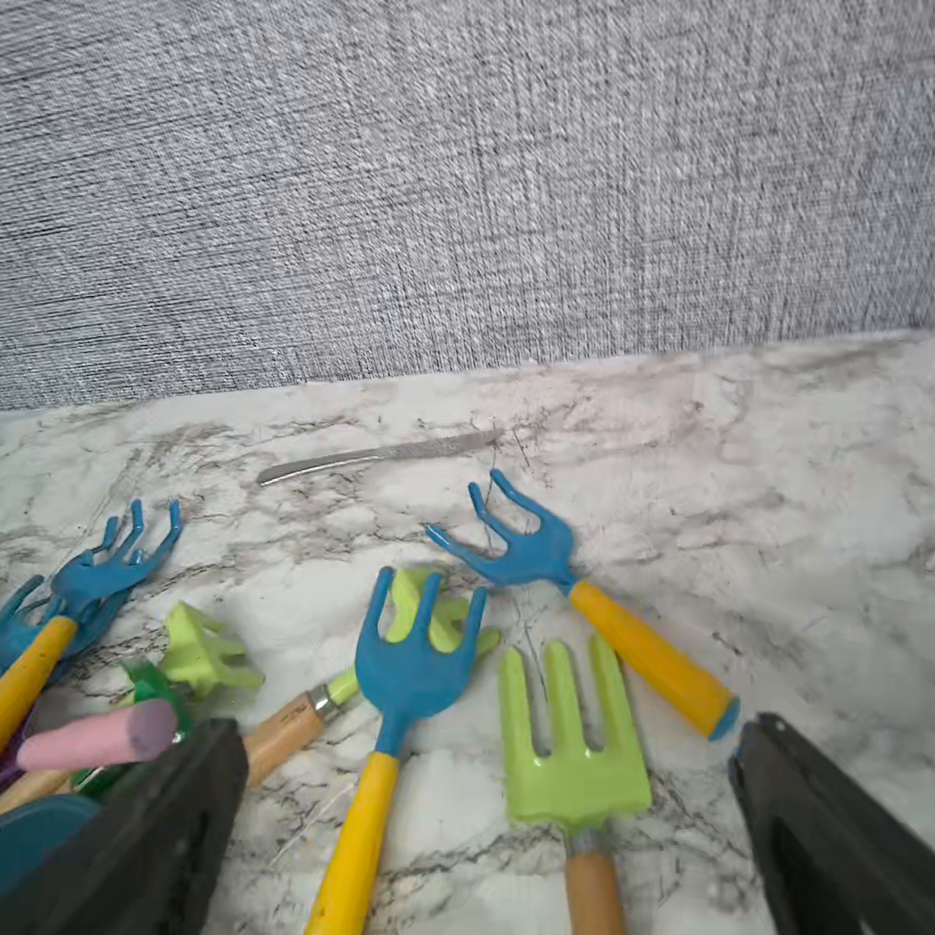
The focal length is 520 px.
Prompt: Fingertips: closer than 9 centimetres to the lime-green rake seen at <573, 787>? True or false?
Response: False.

